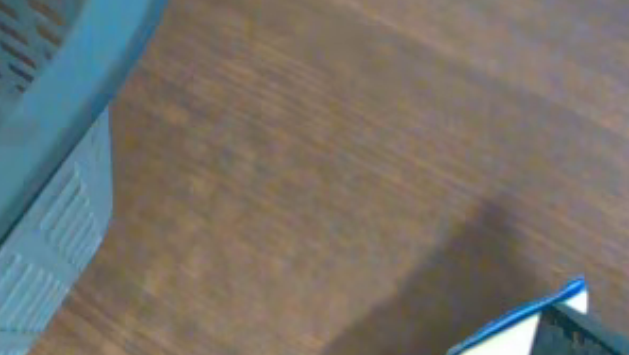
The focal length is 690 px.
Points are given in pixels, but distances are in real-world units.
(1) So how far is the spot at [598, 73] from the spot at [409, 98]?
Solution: roughly 5.1 in
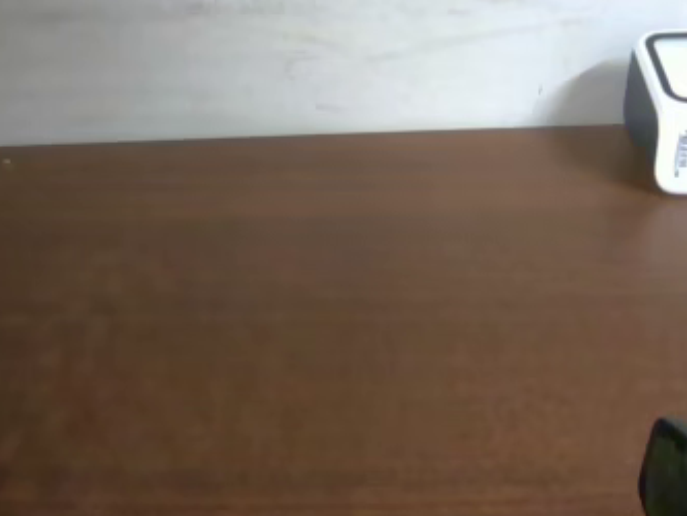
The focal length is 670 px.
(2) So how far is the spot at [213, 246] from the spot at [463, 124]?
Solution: roughly 11.1 in
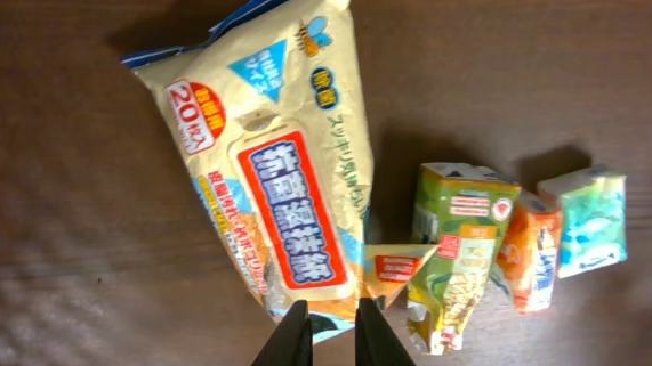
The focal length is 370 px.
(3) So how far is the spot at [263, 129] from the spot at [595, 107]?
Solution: roughly 9.8 in
